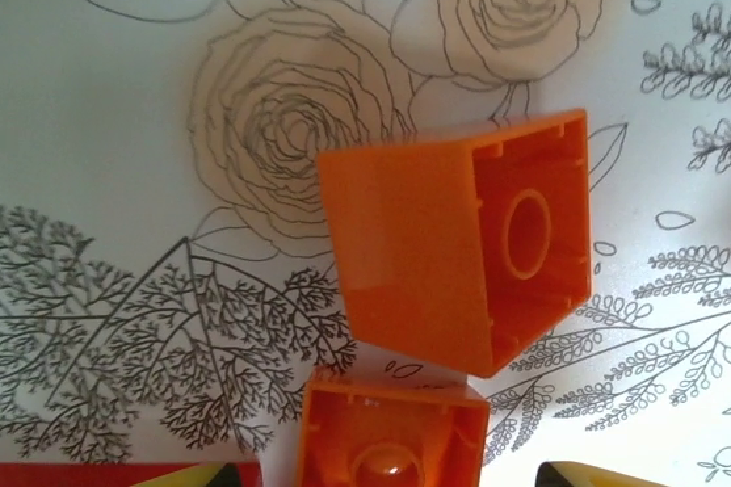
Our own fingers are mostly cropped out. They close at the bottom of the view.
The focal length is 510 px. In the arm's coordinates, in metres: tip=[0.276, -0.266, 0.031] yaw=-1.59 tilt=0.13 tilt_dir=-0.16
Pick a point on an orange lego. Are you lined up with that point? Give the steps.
Orange lego: at (382, 469)
Spot straight below the gripper: (389, 485)
Offset right in the picture ≈ -0.001 m
Offset up in the picture ≈ 0.004 m
Picture right, in the arm's axes = (cos(yaw), sin(yaw)) = (cos(-1.59), sin(-1.59)) = (-0.019, -1.000)
Picture up, in the arm's axes = (-sin(yaw), cos(yaw)) = (1.000, -0.019)
Move = offset right × picture right + offset up × picture up = -0.001 × (-0.019, -1.000) + 0.004 × (1.000, -0.019) = (0.004, 0.001) m
New position = tip + move = (0.276, -0.266) + (0.004, 0.001) = (0.280, -0.265) m
Distance to move = √(0.004² + 0.001²) = 0.004 m
Lined up (within 0.02 m)? 0.004 < 0.02, so yes
